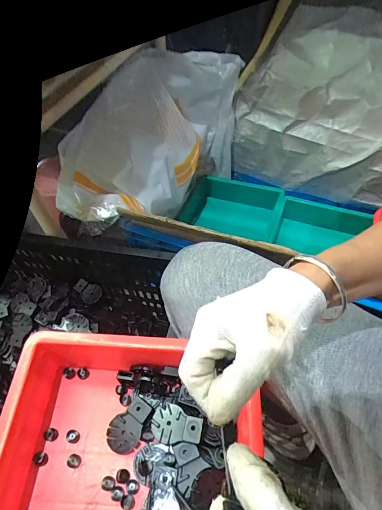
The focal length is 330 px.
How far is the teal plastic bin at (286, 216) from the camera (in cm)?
102.0
